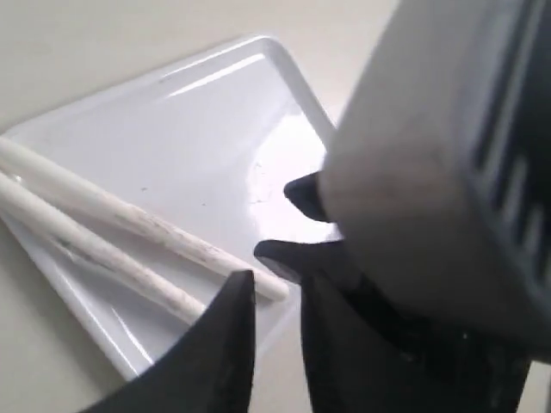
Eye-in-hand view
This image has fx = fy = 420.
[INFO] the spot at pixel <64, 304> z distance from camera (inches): 9.0
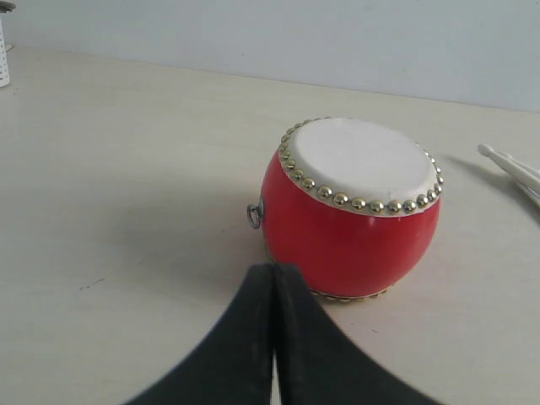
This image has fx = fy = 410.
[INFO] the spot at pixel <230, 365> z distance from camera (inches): 2.7
